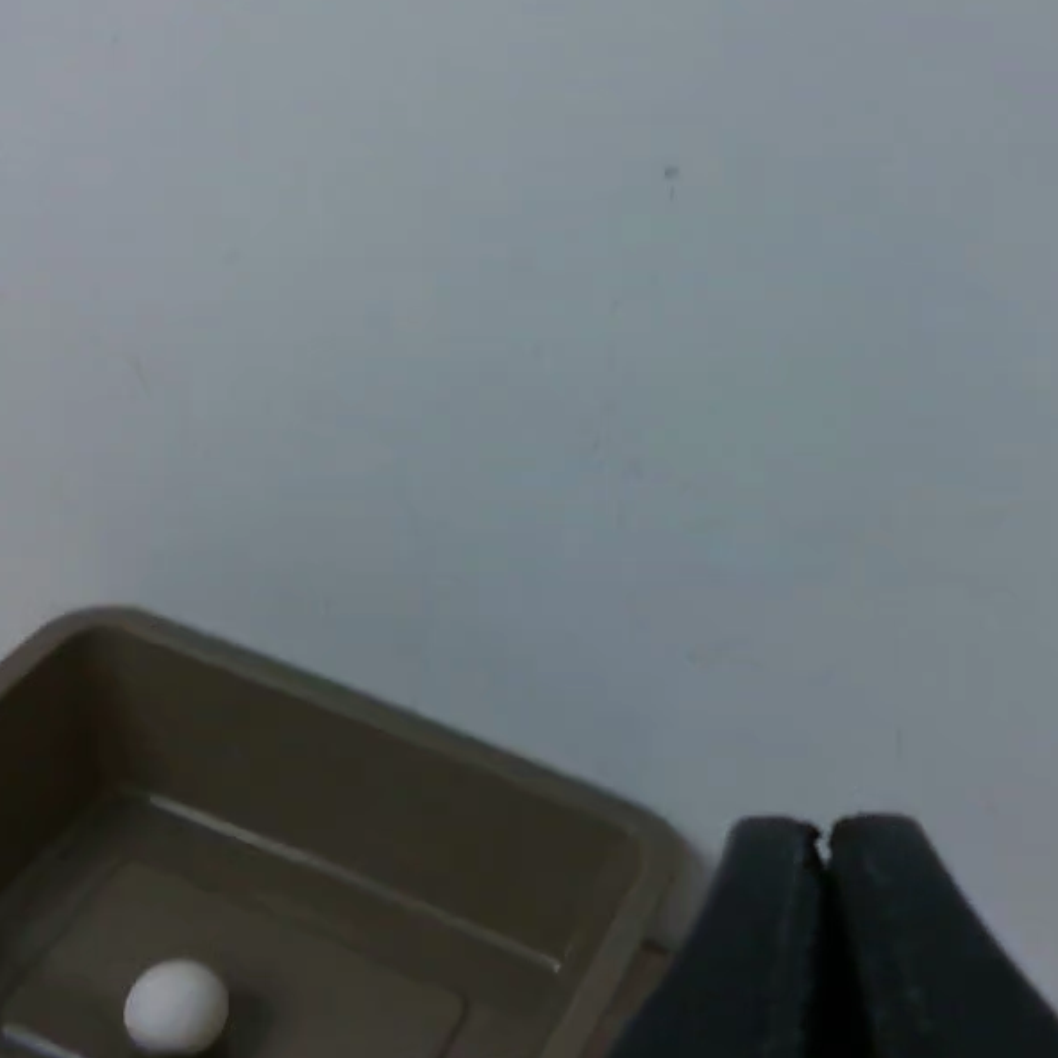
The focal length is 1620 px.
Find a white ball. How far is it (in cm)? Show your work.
Position in the image: (176, 1001)
Opposite edges: (124, 1008), (227, 1008)
Apparent size = 227 - 124 = 103 px
Real size ≈ 3.9 cm
Depth = focal length · real size / apparent size = 1620 · 3.9 / 103 = 61.3 cm
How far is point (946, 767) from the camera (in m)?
0.610
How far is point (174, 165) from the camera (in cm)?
55.2
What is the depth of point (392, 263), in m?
0.546
